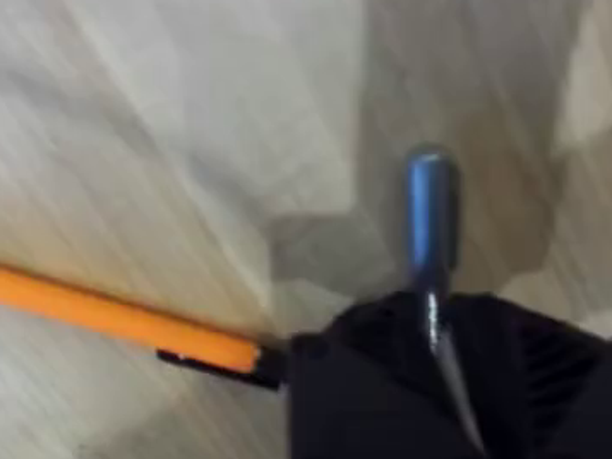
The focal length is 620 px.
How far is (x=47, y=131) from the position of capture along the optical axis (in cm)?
17.2

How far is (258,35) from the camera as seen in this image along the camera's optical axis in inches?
6.55

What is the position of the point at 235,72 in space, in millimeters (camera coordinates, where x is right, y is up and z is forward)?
(-19, 42, 170)

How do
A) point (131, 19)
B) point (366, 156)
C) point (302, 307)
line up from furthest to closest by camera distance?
point (302, 307)
point (366, 156)
point (131, 19)

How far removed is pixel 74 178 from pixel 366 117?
0.085 meters

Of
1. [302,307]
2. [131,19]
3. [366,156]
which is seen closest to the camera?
[131,19]

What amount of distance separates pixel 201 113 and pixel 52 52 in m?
0.041

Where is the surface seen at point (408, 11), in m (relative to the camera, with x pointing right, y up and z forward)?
(0.027, 0.057, 0.167)

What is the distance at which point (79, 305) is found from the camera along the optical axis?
0.189m

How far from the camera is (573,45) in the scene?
17.5 cm

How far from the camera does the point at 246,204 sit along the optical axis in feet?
0.613

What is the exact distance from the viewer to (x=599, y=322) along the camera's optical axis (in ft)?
0.713

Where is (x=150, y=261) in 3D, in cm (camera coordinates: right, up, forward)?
(-4.9, -1.0, 19.2)

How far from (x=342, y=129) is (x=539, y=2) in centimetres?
6.0

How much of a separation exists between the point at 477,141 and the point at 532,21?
3.4cm

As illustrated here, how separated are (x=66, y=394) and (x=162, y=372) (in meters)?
0.035

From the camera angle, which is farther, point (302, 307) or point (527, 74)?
point (302, 307)

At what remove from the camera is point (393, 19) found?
16.8 cm

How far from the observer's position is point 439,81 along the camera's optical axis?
17.6 cm

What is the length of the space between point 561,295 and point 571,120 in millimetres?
60

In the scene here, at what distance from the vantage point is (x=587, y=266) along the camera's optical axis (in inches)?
8.13

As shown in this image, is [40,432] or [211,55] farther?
[40,432]
